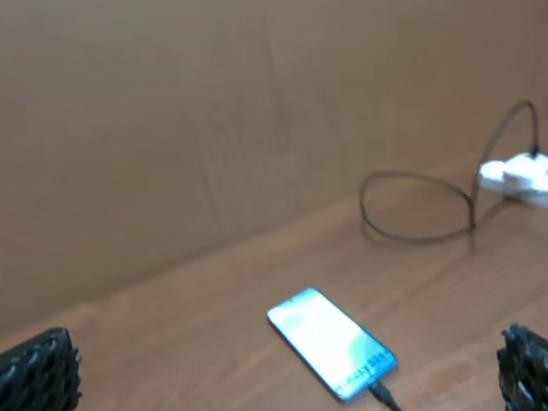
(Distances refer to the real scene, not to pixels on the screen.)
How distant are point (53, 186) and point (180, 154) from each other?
18.2 centimetres

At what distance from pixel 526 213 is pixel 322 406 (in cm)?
42.6

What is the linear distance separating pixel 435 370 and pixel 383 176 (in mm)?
446

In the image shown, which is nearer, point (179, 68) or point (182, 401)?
point (182, 401)

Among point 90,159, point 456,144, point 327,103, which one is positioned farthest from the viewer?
point 456,144

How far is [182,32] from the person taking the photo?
573 millimetres

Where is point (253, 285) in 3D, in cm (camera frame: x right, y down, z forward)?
(-2.9, 11.5, 59.7)

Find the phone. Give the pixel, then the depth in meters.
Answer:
(333, 343), 0.458 meters

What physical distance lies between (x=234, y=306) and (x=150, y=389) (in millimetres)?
148

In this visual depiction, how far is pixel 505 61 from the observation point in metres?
0.81

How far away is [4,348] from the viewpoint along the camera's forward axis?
1.935 ft

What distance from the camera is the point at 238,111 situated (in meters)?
0.64

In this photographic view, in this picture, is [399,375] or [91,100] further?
[91,100]

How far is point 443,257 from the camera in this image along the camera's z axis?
55.9cm

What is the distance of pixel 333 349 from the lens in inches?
17.67

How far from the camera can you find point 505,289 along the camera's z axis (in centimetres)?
48.3

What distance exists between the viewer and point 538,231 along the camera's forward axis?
56.6cm

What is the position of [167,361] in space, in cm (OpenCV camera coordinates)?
(-12.7, 18.6, 49.8)
